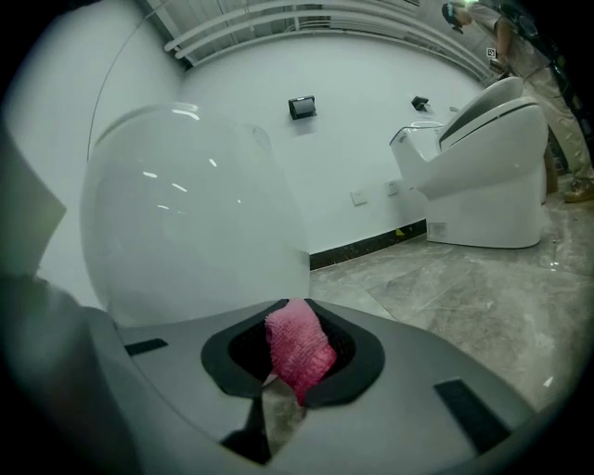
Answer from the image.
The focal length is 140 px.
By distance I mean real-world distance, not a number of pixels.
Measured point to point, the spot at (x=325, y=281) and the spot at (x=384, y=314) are 32.6 cm apart.
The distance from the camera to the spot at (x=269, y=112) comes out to 78.2 cm.
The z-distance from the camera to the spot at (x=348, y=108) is 74.8 cm.
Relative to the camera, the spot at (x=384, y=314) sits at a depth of 26.2 cm.
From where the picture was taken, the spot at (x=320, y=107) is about 76.0 cm away.
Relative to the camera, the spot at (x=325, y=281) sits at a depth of 57.8 cm.
